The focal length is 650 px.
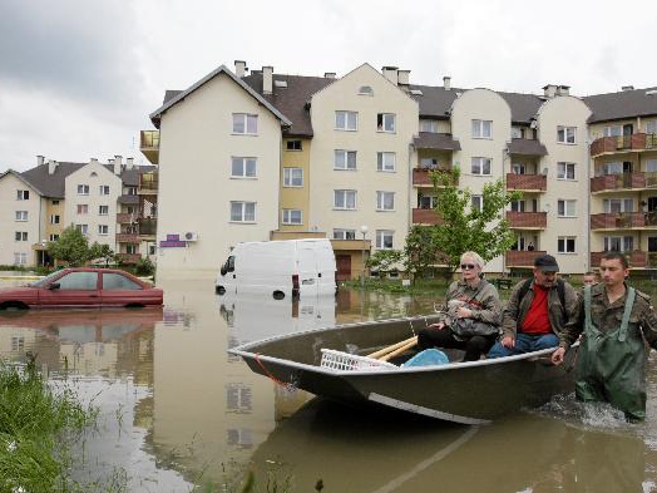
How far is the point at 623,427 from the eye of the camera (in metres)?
6.54

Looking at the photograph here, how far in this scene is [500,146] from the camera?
142 feet

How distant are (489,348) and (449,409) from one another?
157 cm

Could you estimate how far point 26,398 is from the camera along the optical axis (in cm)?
621

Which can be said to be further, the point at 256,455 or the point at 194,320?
the point at 194,320

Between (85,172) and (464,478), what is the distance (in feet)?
254

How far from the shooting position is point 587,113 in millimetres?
44854

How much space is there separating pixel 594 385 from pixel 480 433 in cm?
132

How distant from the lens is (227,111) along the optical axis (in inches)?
1507

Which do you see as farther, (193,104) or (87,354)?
(193,104)

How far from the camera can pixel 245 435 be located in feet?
19.9

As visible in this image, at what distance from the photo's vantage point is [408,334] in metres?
10.0

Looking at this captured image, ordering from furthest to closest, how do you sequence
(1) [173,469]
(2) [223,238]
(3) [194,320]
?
1. (2) [223,238]
2. (3) [194,320]
3. (1) [173,469]

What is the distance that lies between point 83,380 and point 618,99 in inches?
1838

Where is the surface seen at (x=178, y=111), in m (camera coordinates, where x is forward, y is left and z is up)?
(37.76, 8.62, 7.80)

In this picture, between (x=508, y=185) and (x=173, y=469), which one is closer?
(x=173, y=469)

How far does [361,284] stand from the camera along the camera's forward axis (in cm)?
3363

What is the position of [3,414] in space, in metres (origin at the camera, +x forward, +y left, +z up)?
(5.78, 2.86, -1.48)

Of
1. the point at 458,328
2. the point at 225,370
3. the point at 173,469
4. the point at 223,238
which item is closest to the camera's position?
the point at 173,469

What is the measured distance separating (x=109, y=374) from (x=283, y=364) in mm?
3840

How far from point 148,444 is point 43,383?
2374mm

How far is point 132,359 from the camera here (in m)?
9.97

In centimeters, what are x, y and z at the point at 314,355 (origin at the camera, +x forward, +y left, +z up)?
(809, 18, -135)
